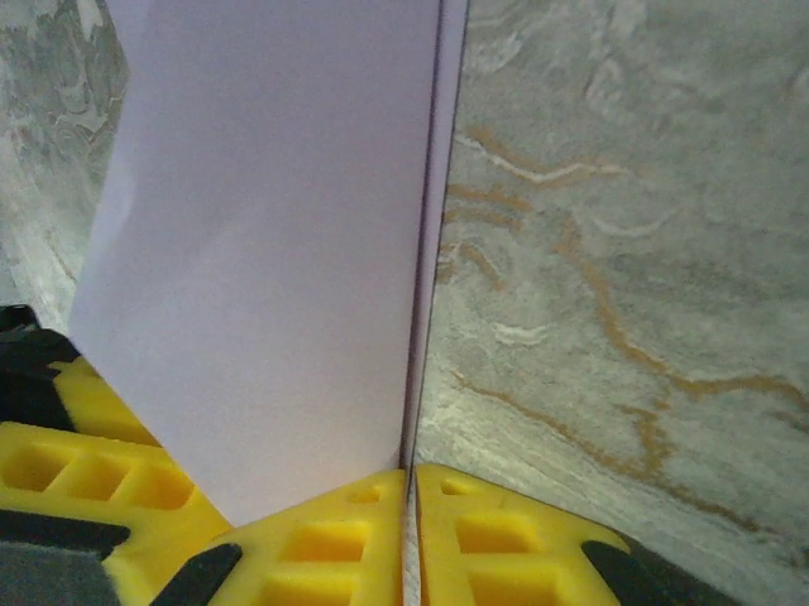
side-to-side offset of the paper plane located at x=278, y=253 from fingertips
0.9 in left

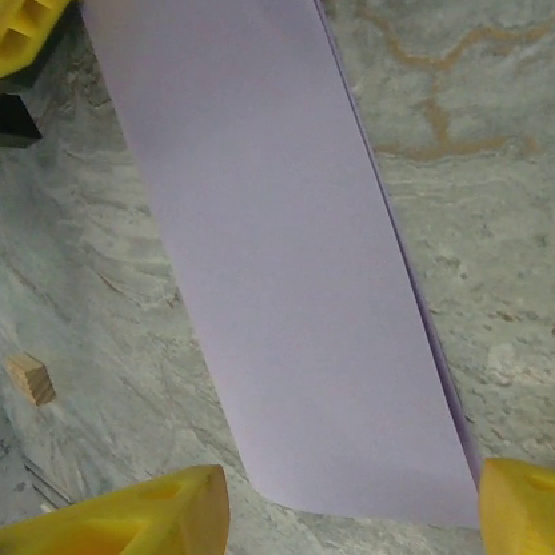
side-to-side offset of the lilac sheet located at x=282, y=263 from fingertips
0.7 in left

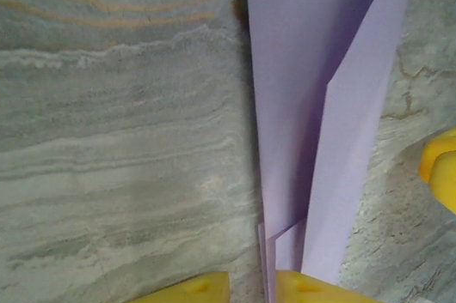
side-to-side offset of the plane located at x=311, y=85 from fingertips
0.7 in right

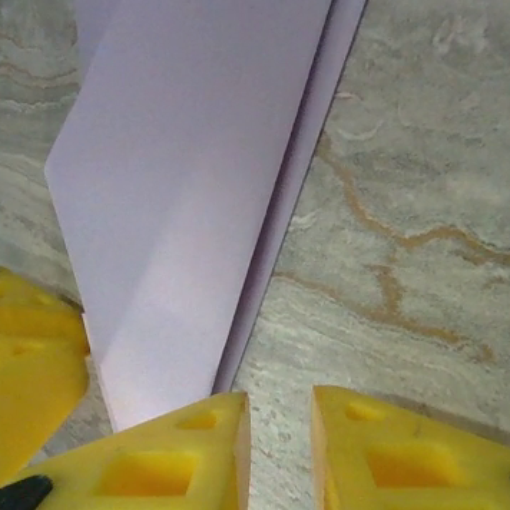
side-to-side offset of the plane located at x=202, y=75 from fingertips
0.6 in left

